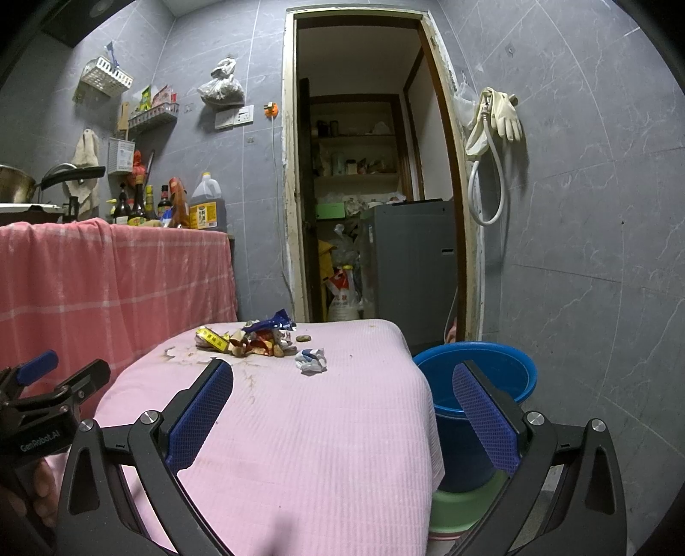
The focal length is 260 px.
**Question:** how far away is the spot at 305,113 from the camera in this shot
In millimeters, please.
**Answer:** I'd estimate 1655 millimeters.

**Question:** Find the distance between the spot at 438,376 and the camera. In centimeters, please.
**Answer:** The spot at 438,376 sits about 55.7 centimeters away.

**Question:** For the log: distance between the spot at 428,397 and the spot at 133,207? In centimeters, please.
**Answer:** approx 105.0 centimeters

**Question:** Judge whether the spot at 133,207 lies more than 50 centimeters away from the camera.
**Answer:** yep

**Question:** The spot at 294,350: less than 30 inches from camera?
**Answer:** yep

